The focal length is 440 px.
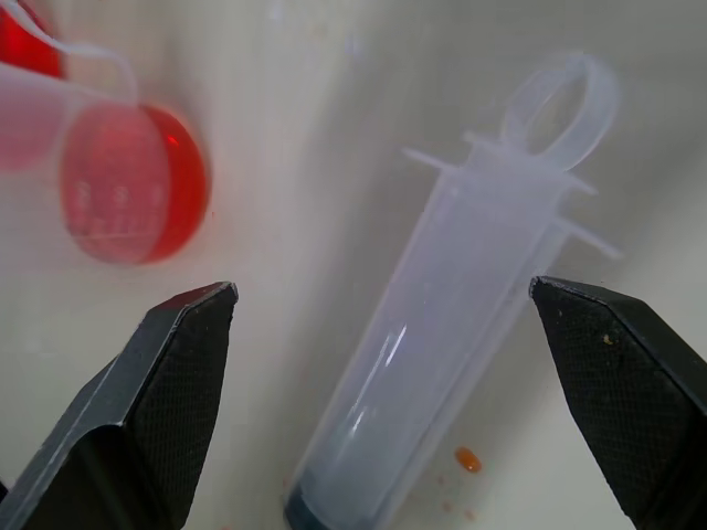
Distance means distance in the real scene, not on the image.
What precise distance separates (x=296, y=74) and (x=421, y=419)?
128mm

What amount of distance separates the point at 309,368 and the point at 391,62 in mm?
110

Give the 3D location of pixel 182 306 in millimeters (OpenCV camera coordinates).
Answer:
(-29, 7, 76)

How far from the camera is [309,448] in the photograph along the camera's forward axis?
0.163m

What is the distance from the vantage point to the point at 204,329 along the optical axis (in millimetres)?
80

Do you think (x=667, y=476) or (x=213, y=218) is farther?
(x=213, y=218)

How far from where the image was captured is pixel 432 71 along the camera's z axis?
134 mm

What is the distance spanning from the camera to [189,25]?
17.6 cm

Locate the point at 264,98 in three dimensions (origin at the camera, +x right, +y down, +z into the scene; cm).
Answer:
(-3.2, -6.3, 16.6)

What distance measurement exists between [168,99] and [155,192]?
0.045 m

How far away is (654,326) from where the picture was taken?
0.226ft

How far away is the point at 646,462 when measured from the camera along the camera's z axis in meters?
0.065

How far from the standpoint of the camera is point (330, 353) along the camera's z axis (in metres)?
0.157

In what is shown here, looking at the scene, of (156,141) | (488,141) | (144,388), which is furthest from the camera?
(156,141)

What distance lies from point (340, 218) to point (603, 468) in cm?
10.6

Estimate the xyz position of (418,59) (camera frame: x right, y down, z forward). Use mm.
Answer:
(22, -65, 137)

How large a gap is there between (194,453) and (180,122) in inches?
5.94

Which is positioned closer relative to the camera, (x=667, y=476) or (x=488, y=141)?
(x=667, y=476)

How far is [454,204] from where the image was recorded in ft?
0.419

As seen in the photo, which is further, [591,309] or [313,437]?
[313,437]

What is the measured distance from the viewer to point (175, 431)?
6.7 cm

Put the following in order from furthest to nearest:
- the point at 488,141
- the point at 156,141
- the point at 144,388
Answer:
the point at 156,141 → the point at 488,141 → the point at 144,388

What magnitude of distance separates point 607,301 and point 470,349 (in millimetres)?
56
